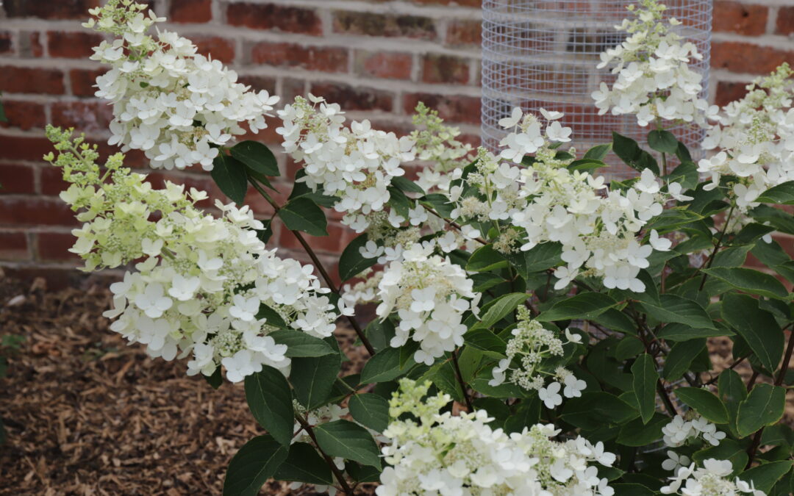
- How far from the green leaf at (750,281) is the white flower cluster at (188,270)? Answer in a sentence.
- The green leaf at (750,281) lies at a distance from the white flower cluster at (188,270) of about 0.57 m.
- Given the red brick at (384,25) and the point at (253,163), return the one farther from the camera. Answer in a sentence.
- Between the point at (253,163) and the red brick at (384,25), the one that lies farther from the camera is the red brick at (384,25).
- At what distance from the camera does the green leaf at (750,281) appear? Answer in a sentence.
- From the lens, the green leaf at (750,281) is about 1.32 m away.
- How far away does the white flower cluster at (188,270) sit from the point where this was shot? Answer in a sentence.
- The white flower cluster at (188,270) is at a depth of 1.14 m.
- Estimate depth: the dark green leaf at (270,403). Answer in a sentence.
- From the viewpoint of this photo, the dark green leaf at (270,403) is 1.19 m away.
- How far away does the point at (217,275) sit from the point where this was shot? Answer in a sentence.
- Along the camera's viewing axis, the point at (217,275) is 1.15 m out.
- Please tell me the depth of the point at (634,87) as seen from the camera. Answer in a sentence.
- The point at (634,87) is at a depth of 1.48 m.
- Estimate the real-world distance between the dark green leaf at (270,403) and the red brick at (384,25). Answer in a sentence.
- Taking depth into account, the dark green leaf at (270,403) and the red brick at (384,25) are 1.14 m apart.
